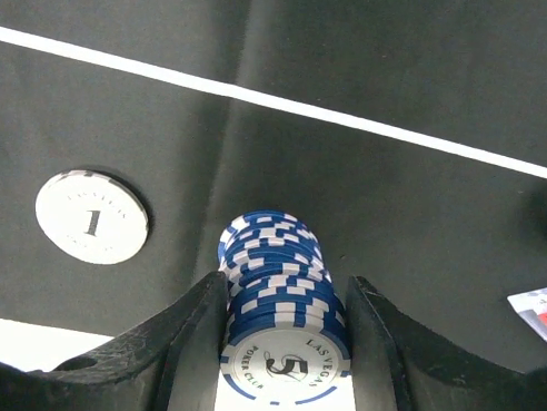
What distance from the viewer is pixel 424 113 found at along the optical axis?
0.498 ft

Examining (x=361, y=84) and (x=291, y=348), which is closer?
(x=291, y=348)

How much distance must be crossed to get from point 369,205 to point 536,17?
3.24 inches

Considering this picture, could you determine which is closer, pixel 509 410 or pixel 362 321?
pixel 509 410

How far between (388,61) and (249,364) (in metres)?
0.105

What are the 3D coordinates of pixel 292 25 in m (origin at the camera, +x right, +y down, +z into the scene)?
(0.006, -0.056, 0.138)

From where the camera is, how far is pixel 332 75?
0.146m

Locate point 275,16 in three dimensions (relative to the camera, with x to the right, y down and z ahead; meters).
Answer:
(0.001, -0.058, 0.137)

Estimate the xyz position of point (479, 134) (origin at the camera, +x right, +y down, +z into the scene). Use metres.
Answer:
(0.074, -0.026, 0.155)

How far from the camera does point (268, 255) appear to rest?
0.477 feet

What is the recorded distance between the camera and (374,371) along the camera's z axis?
0.097 meters

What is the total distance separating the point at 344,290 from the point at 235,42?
0.366 ft

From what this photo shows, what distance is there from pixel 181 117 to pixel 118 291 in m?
0.088

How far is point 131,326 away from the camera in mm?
206

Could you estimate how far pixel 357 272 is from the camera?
7.39 inches

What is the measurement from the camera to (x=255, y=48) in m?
0.142

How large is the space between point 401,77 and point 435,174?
0.131 ft

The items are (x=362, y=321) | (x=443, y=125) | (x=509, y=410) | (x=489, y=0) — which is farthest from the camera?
(x=443, y=125)

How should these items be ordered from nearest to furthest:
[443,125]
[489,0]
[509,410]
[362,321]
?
[509,410] < [362,321] < [489,0] < [443,125]

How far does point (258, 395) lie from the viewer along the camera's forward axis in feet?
0.425

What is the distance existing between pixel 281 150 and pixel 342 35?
0.044m

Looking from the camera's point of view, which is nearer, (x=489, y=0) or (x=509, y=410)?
(x=509, y=410)

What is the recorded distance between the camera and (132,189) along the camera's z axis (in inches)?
6.65
